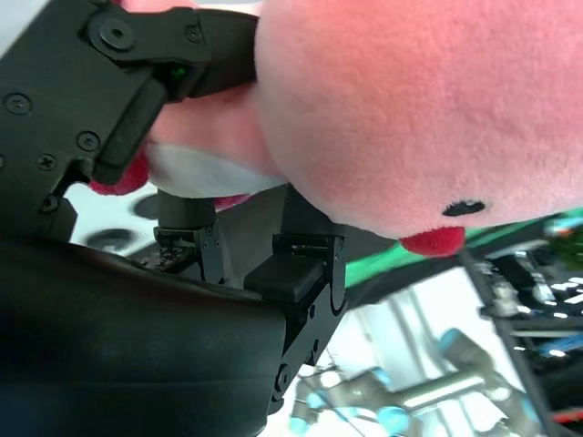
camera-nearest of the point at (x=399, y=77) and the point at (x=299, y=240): the point at (x=399, y=77)
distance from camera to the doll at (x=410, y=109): 6.3 cm
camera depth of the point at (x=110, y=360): 5.5 cm
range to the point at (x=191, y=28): 7.8 cm
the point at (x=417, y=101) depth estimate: 6.2 cm
